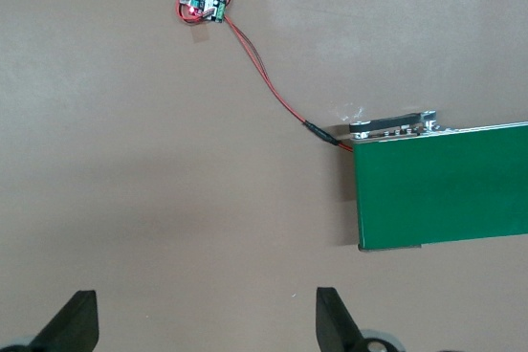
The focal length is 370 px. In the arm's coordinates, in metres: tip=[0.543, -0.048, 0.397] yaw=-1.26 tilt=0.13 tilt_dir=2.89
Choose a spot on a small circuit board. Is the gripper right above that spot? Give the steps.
Small circuit board: at (207, 4)
Where the gripper would land: (244, 144)
Gap right in the picture ≈ -0.050 m
Gap up in the picture ≈ 0.201 m
Picture right, in the arm's axes = (cos(yaw), sin(yaw)) = (cos(-1.26), sin(-1.26)) = (0.306, -0.952)
Picture up, in the arm's axes = (-sin(yaw), cos(yaw)) = (0.952, 0.306)
Move = gap right · picture right + gap up · picture up = -0.050 · (0.306, -0.952) + 0.201 · (0.952, 0.306) = (0.176, 0.109) m
Goal = tip + move = (0.543, -0.048) + (0.176, 0.109) = (0.719, 0.061) m
Distance to move = √(0.176² + 0.109²) = 0.207 m
Lined up (within 0.02 m)? 0.207 ≥ 0.02, so no
